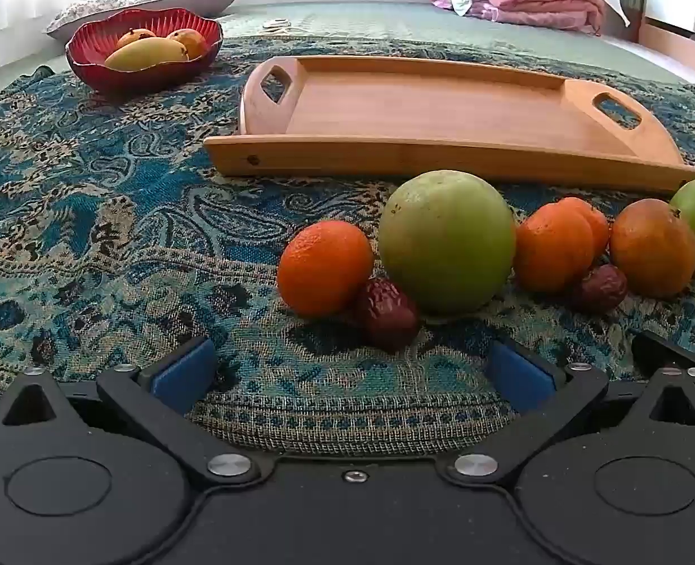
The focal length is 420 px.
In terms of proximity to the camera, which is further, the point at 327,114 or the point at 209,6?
the point at 209,6

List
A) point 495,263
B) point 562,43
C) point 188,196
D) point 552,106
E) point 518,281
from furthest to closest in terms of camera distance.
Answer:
point 562,43
point 552,106
point 188,196
point 518,281
point 495,263

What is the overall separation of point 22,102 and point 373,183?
603 millimetres

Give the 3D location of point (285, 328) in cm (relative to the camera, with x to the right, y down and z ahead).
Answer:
(-2.4, 1.8, 16.0)

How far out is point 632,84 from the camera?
0.561m

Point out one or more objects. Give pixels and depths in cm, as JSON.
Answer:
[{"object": "dark red date", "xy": [387, 313], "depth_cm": 14.8}, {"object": "blue patterned cloth", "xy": [76, 225], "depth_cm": 20.5}, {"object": "large green fruit", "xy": [446, 241], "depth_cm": 15.2}, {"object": "red scalloped bowl", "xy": [141, 80], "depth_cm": 40.3}]

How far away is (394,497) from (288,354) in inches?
3.95

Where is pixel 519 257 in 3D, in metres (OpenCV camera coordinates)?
(0.074, -0.010, 0.171)

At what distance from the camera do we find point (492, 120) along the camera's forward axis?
325mm

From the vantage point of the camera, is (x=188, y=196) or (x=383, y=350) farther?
(x=188, y=196)

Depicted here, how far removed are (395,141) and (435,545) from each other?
22.5 cm

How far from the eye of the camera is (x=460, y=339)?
0.524 feet

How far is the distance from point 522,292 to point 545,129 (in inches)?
8.41

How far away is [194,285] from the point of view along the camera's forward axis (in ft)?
0.571

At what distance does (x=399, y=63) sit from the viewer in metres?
0.423

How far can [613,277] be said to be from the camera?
0.157 m

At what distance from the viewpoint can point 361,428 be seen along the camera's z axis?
0.426 feet

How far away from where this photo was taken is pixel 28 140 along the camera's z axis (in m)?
0.321
